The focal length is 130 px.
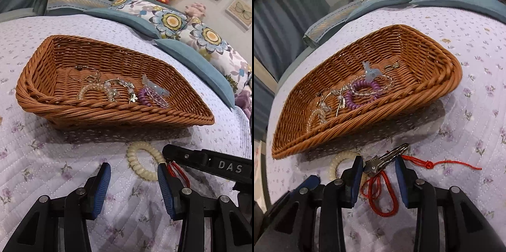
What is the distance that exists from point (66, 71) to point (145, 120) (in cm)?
16.5

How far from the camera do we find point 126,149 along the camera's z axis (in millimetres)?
154

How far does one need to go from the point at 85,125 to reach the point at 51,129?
0.040 m

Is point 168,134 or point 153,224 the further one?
point 168,134

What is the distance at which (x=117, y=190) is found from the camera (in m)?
0.117

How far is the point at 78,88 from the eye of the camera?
0.558 feet

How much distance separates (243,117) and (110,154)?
77.6cm

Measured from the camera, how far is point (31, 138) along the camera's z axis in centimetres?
10.8

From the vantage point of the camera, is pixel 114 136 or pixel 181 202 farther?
pixel 114 136

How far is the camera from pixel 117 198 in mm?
111

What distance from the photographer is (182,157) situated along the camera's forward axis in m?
0.137

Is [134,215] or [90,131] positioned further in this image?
[90,131]

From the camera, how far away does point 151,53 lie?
22.17 inches

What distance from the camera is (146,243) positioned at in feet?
0.283

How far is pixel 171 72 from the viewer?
0.286m

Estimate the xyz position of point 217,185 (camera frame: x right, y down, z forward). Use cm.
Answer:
(16.1, 10.5, 17.4)

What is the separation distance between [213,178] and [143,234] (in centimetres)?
16.7

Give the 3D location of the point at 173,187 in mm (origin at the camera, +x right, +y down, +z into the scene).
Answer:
(31, 41, 76)

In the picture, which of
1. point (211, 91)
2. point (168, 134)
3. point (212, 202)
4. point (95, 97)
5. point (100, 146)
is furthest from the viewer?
point (211, 91)

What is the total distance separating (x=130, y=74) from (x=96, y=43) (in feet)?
0.321

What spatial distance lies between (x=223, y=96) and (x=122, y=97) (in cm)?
71.2

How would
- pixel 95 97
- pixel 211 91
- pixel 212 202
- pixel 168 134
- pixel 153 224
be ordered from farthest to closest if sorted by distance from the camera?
pixel 211 91
pixel 168 134
pixel 95 97
pixel 153 224
pixel 212 202

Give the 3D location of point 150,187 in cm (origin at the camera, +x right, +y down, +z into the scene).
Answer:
(2.7, 6.8, 13.3)
